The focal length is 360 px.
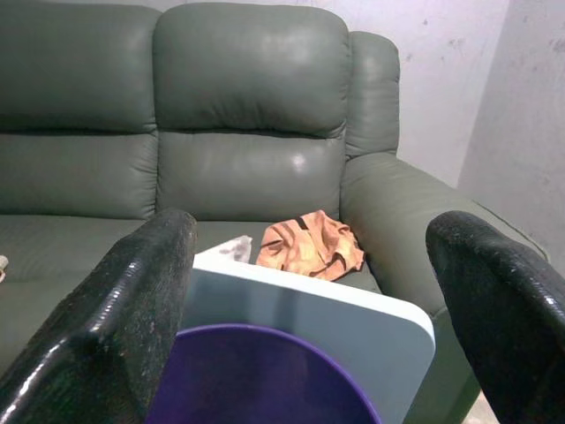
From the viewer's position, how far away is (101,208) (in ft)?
3.193

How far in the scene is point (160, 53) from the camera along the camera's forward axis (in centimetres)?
95.7

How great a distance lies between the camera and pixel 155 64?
3.169 ft

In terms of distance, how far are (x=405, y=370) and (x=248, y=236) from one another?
22.33 inches

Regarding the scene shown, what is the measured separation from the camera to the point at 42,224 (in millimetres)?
917

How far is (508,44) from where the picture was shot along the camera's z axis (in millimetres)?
1123

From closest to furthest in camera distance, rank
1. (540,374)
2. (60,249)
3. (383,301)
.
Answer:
(540,374)
(383,301)
(60,249)

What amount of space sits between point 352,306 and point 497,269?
0.319 meters

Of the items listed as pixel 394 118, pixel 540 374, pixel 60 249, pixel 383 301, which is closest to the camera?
pixel 540 374

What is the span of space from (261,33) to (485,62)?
2.567 feet

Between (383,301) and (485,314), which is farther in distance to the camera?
(383,301)

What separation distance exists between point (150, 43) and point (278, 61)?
1.162ft

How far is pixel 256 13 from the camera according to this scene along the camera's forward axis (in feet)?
3.181

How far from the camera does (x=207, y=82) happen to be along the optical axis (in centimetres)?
93.8

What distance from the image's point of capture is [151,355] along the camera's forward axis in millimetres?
70

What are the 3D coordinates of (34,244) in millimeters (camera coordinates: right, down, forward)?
(-576, 84, 844)

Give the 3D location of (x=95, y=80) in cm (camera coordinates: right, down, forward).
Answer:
(-48.7, -33.8, 94.8)

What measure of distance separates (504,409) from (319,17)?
42.62 inches

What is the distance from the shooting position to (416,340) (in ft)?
1.197

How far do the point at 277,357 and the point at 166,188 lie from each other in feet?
2.297

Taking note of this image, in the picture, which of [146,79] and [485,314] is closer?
[485,314]

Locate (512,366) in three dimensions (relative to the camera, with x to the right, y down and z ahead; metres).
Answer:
(0.044, 0.030, 0.067)

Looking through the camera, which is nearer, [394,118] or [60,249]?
[60,249]
